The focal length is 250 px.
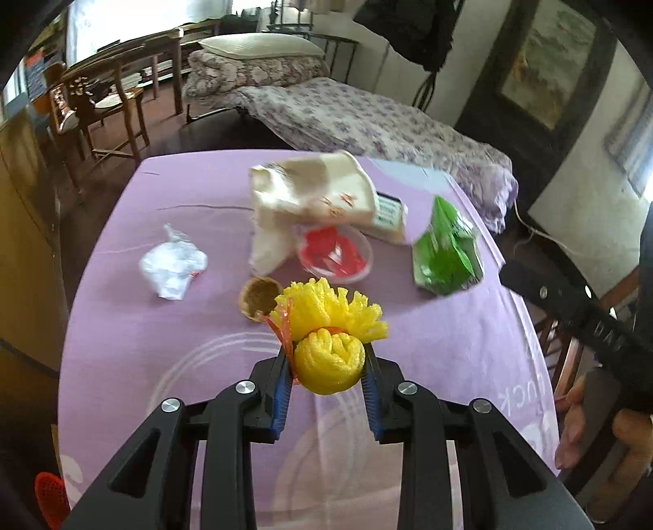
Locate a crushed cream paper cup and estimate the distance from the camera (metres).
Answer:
(309, 199), 0.171 metres

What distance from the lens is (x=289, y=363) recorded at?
9.8 cm

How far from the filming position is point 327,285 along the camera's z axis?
0.116 metres

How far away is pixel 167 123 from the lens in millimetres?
1251

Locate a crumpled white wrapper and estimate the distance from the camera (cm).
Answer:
[173, 263], 15.4 cm

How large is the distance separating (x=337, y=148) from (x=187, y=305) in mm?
725

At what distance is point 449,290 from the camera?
0.633ft

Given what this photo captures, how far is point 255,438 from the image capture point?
2.54 inches

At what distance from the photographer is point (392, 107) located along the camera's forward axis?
1017 millimetres

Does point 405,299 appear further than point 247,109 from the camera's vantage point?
No

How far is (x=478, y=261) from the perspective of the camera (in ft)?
0.639

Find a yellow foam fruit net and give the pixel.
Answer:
[328,359]

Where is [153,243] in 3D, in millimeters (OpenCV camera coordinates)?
(-160, -32, 189)

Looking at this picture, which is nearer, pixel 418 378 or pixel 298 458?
pixel 298 458

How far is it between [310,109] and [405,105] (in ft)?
1.941

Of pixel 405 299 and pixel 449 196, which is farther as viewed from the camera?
pixel 449 196

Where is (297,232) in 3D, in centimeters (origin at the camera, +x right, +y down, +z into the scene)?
(-2.2, -3.3, 18.2)

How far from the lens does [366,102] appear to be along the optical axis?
3.426ft

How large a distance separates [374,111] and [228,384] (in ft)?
4.035

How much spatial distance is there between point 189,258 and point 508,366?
293mm
